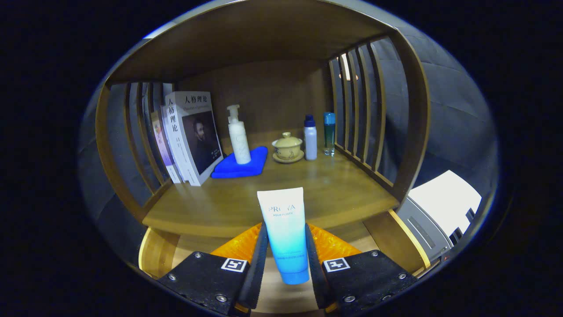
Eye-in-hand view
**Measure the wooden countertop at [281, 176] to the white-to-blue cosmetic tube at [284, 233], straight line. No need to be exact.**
0.22 m.

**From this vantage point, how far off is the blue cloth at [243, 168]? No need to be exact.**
0.35 m.

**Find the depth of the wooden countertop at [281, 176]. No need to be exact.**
0.34 m.

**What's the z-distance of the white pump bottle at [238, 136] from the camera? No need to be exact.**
0.36 m.

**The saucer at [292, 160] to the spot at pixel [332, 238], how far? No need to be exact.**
0.30 m.

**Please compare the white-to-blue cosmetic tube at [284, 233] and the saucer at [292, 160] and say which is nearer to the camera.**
The white-to-blue cosmetic tube.

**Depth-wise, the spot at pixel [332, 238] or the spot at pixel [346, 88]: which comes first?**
The spot at pixel [332, 238].

